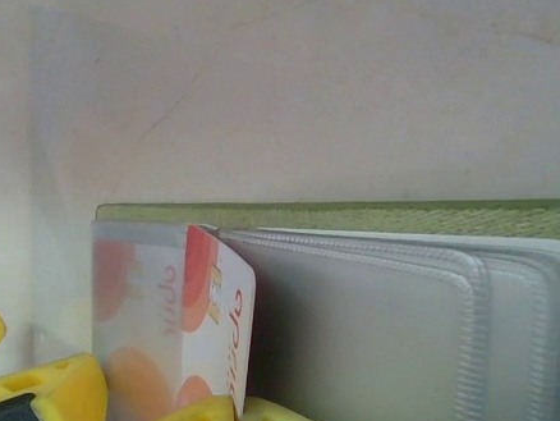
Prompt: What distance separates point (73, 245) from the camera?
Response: Around 19.7 cm

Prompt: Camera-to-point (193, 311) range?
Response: Around 12.3 cm

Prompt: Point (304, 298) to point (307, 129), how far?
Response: Around 3.5 cm

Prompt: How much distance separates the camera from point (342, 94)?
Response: Around 10.2 cm

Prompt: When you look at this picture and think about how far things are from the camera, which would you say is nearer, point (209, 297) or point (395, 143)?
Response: Point (395, 143)

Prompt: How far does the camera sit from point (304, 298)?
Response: Around 10.0 cm

